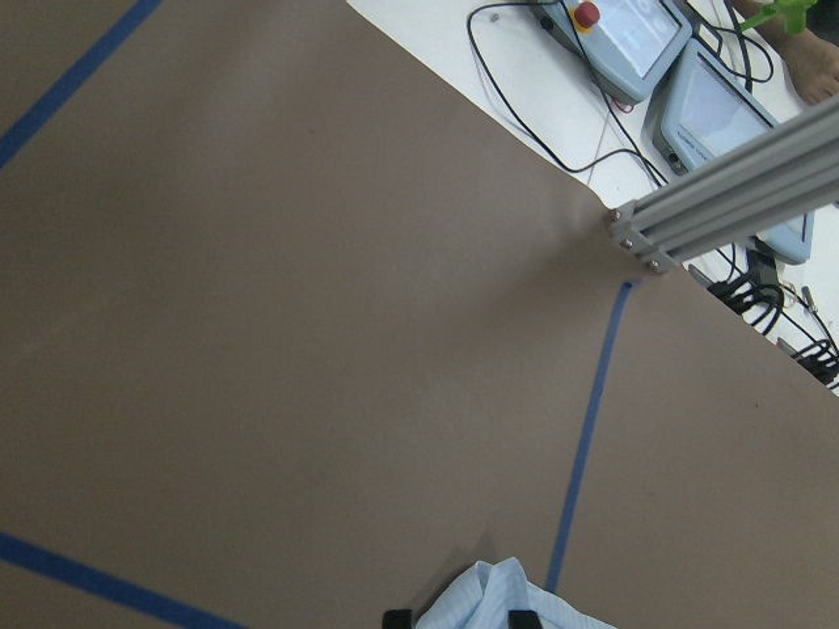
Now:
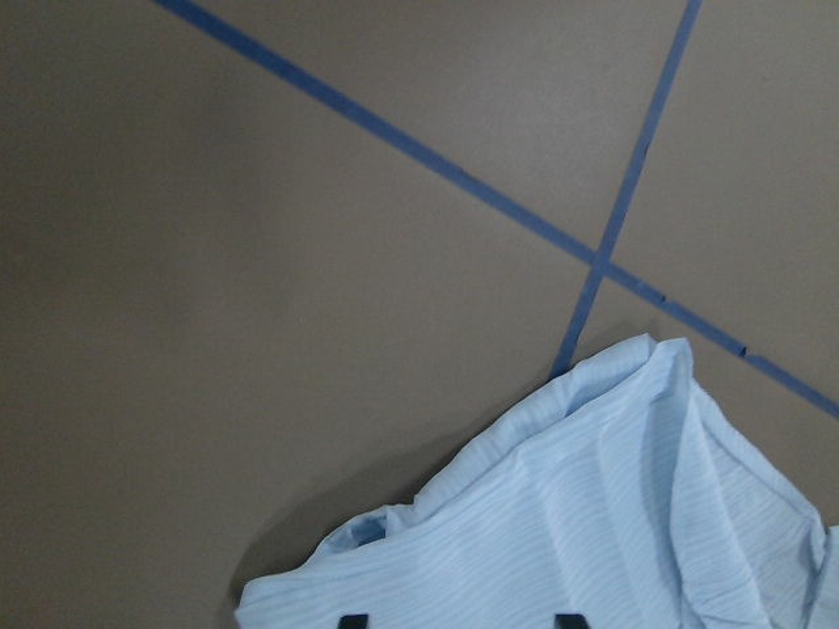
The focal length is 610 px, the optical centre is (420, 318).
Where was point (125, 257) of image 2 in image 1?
out of view
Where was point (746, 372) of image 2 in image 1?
out of view
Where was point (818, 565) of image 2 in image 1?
out of view
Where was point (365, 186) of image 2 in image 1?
out of view
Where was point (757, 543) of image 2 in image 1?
out of view
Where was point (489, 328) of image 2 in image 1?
out of view
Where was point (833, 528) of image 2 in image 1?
out of view
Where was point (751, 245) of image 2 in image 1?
out of view
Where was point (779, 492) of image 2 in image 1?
out of view
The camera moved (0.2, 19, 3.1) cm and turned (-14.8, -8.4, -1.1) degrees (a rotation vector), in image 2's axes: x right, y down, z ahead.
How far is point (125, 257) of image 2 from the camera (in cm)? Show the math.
In image 1: out of view, so can't triangulate
Estimated depth ≈ 26.4 cm
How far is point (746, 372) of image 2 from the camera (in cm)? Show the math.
In image 1: out of view, so can't triangulate
Estimated depth ≈ 39.5 cm
